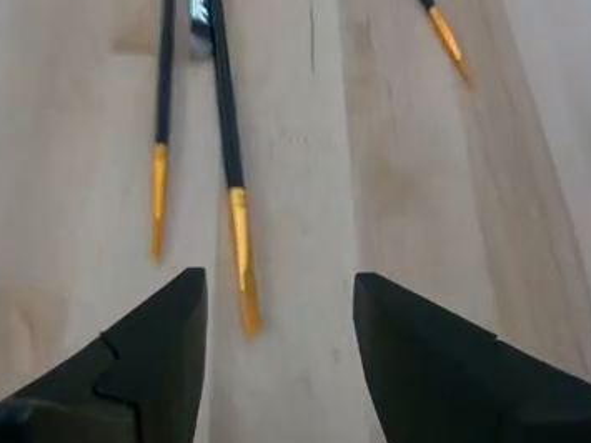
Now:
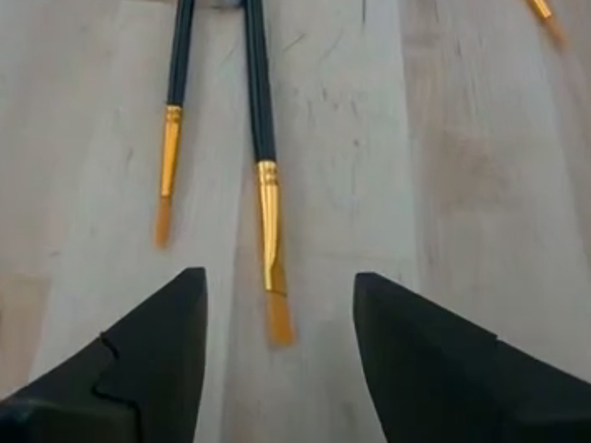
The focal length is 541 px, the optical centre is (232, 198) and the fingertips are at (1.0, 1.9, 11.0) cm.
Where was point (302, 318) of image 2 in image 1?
[269, 316]
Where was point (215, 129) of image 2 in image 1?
[194, 161]
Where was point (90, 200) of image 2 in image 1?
[97, 226]
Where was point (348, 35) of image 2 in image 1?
[301, 80]
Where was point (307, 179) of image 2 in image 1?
[270, 200]
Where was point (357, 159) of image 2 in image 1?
[309, 183]
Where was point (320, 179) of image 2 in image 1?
[280, 200]
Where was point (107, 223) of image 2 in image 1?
[111, 245]
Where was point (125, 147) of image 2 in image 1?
[122, 185]
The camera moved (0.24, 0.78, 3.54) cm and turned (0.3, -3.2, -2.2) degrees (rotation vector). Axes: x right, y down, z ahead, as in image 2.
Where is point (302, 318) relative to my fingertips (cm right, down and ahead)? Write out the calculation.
Match in image 1: (269, 316)
Lens distortion: small
Corrected for the turn = (269, 316) rotated by (-0.3, 3.2, 2.2) degrees = (295, 322)
Disparity in x = 295 - 302 = -7 px, too small to triangulate
Depth: about 12.8 cm
Right of the camera = (x - centre x) * depth / focal length = (302 - 232) * 12.8 / 541 = 1.7 cm
Down from the camera = (y - centre y) * depth / focal length = (318 - 198) * 12.8 / 541 = 2.8 cm
Offset = (right, down, depth) - fingertips = (1.7, 2.8, 12.8) - (1.0, 1.9, 11.0) = (0.7, 0.9, 1.8) cm
Between the fingers? maybe
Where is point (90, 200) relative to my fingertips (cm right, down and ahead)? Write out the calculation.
Match in image 1: (97, 226)
Lens distortion: small
Corrected for the turn = (97, 226) rotated by (-0.3, 3.2, 2.2) degrees = (128, 224)
Disparity in x = 128 - 90 = 38 px
Pixels from centre = 128 - 232 = -104 px
Depth = (focal length * move right - pixels from centre * move ahead) / disparity = (541 * 0.24 - (-104) * 3.54) / 38 = (129.84 - (-368.16)) / 38 = 498 / 38 = 13.1 cm
Right of the camera = (x - centre x) * depth / focal length = (90 - 232) * 13.1 / 541 = -3.4 cm
Down from the camera = (y - centre y) * depth / focal length = (200 - 198) * 13.1 / 541 = 0.0 cm
Offset = (right, down, depth) - fingertips = (-3.4, 0.0, 13.1) - (1.0, 1.9, 11.0) = (-4.4, -1.9, 2.1) cm
Between the fingers? no
